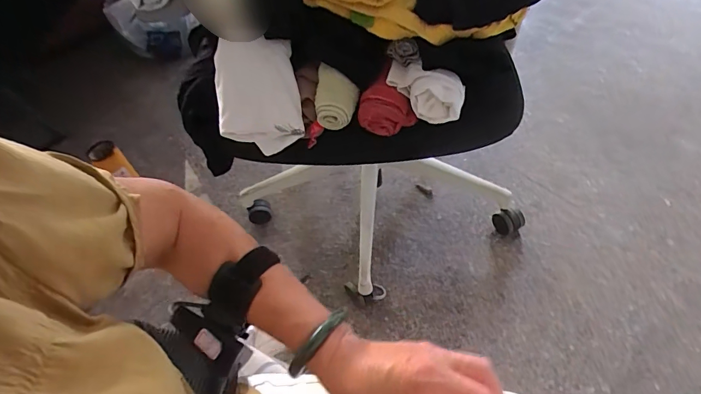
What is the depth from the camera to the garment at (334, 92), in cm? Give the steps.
Edge pixels: (335, 69), (329, 130)
Real size across the view ≈ 8.9 cm
Apparent size = sqrt((335 - 329)^2 + (130 - 69)^2) = 61 px
Focal length ≈ 420 px
Distance = focal length * real size / apparent size = 420 * 8.9 / 61 = 61.3 cm
